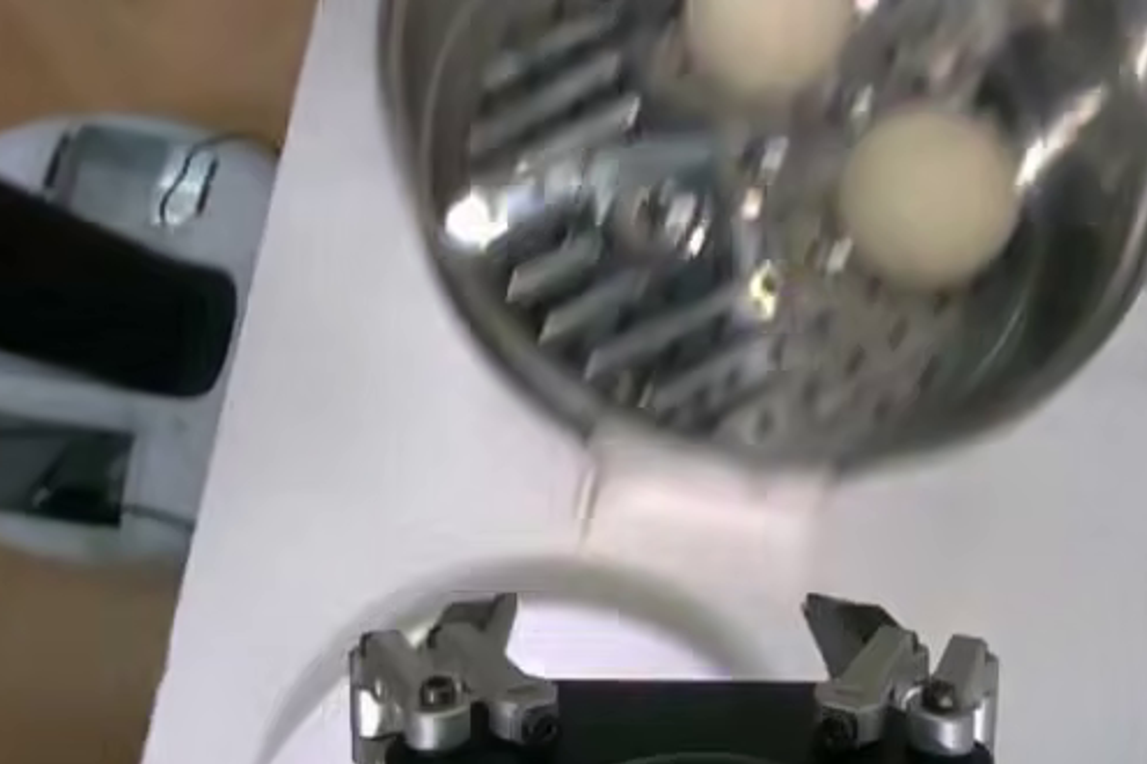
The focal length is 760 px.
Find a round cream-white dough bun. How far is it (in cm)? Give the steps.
Location: (930, 200)
Edges: (929, 105), (929, 290)
Size in the image = 290 - 105 = 185 px
Physical size ≈ 7.6 cm
Depth = focal length * physical size / size in the image = 760 * 7.6 / 185 = 31.2 cm
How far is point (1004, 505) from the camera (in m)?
0.479
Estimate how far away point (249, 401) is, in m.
0.449
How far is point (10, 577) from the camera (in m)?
1.075
